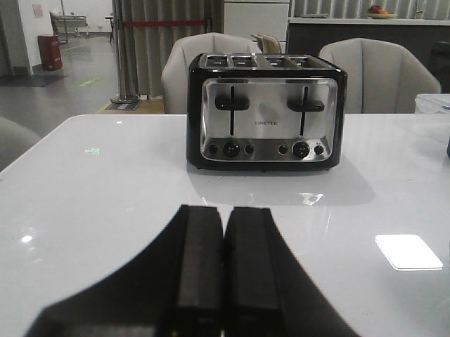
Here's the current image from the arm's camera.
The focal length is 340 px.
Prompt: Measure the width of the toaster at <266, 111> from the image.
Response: 25.0 centimeters

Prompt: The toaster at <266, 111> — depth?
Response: 54.8 centimeters

